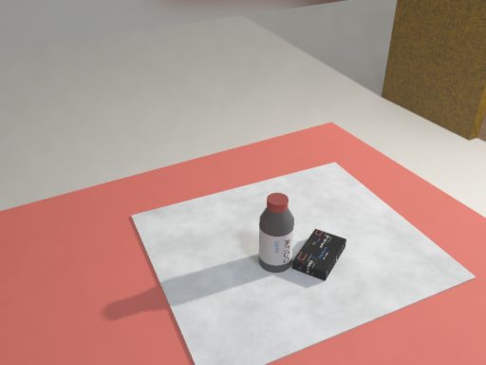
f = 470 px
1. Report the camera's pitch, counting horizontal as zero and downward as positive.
33 degrees
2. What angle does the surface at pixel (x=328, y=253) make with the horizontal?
0 degrees
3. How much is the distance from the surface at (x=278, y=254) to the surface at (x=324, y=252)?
7.7 cm
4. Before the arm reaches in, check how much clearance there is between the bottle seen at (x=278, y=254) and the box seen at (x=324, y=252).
0.4 cm
